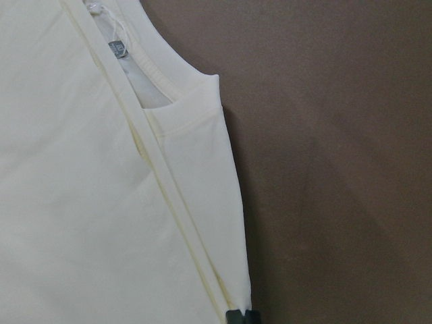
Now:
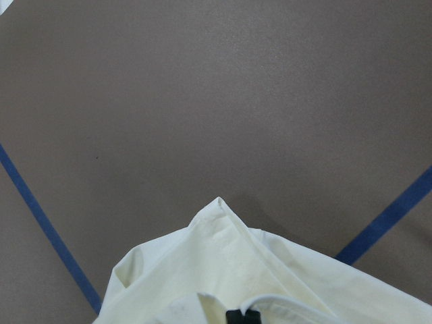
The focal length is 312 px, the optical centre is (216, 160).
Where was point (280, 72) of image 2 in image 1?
out of view
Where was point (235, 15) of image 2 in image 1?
out of view
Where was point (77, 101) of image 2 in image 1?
out of view
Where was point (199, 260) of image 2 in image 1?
out of view
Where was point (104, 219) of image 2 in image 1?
out of view
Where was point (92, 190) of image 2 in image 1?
out of view
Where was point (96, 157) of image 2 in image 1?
out of view
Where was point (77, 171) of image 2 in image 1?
out of view
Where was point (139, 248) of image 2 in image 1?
out of view
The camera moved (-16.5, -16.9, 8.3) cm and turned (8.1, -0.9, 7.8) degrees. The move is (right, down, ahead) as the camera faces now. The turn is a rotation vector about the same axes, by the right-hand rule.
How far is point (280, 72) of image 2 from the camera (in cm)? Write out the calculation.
Same point in image 1: out of view, so can't triangulate
Depth by eye: about 22.8 cm
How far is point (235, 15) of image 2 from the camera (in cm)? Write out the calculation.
Same point in image 1: out of view, so can't triangulate
Depth by eye: about 24.8 cm
